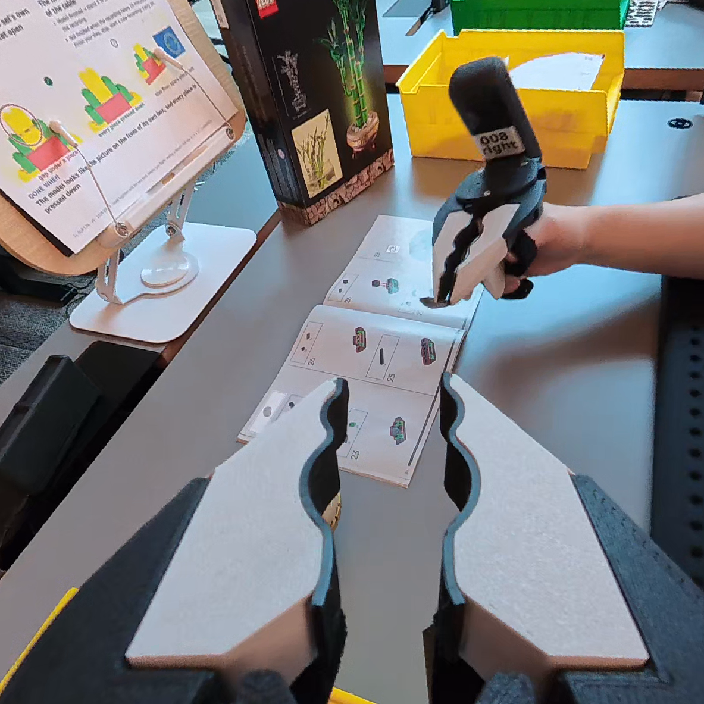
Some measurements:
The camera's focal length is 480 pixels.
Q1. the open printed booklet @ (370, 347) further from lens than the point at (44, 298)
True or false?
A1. False

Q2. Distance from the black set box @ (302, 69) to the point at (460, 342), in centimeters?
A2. 36.8 cm

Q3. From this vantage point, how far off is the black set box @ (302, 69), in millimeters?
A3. 617 mm

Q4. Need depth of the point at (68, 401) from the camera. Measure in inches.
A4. 19.6 in

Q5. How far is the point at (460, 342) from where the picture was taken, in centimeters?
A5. 50.4 cm

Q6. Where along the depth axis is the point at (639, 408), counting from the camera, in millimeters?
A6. 414 mm

